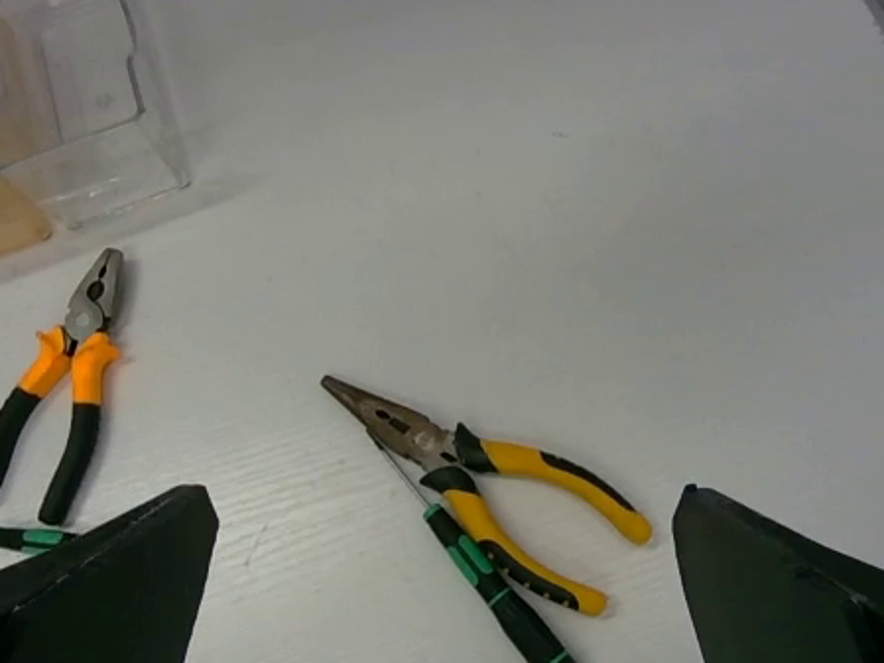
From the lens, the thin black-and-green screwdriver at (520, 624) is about 12.7 inches away.
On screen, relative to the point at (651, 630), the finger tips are higher.
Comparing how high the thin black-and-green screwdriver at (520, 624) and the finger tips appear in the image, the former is lower.
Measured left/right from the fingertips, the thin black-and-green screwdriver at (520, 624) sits 1.3 inches right.
